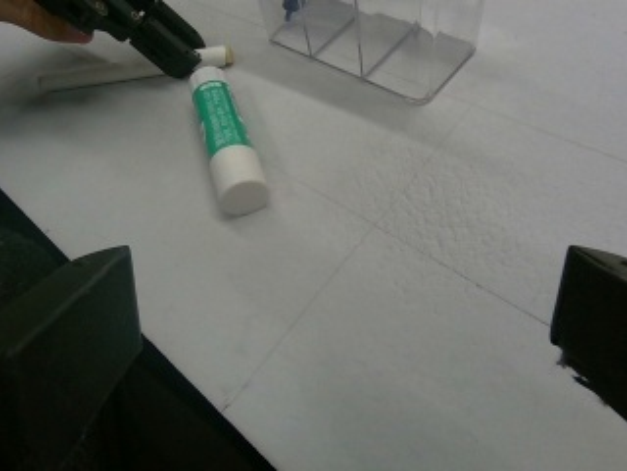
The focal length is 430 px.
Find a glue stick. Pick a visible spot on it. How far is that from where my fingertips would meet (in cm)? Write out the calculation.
Where the fingertips would meet: pixel (338, 259), depth ≈ 11.2 cm
Glue stick: pixel (238, 173), depth ≈ 20.7 cm
Forward = object depth - fingertip depth = 20.7 - 11.2 = 9.5 cm
Right of the fingertips ≈ -4.1 cm
Down from the fingertips ≈ -3.6 cm
Distance = √(forward² + right² + down²) = √(9.5² + (-4.1)² + (-3.6)²) = 11.0 cm
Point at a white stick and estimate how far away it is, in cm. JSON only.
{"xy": [98, 73], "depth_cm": 30.0}
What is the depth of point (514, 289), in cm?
18.0
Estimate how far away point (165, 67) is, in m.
0.279
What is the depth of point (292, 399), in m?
0.175
